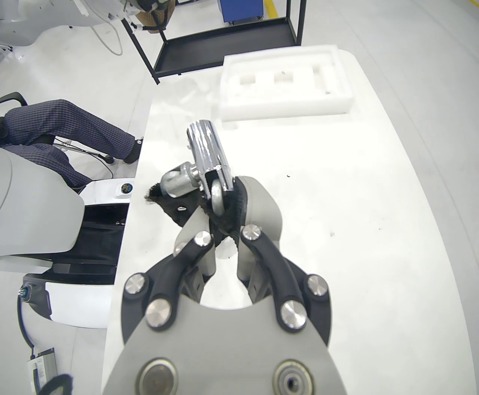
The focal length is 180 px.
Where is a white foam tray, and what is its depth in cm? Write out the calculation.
Location: (293, 81)
Opposite edges: (220, 86), (347, 78)
Apparent span = √((347 - 220)² + (86 - 78)²) = 127 px
Real span ≈ 30.0 cm
Depth = focal length · real span / apparent span = 180 · 30.0 / 127 = 42.5 cm
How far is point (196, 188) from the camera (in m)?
0.101
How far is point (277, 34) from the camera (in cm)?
93.9
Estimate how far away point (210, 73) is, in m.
0.543
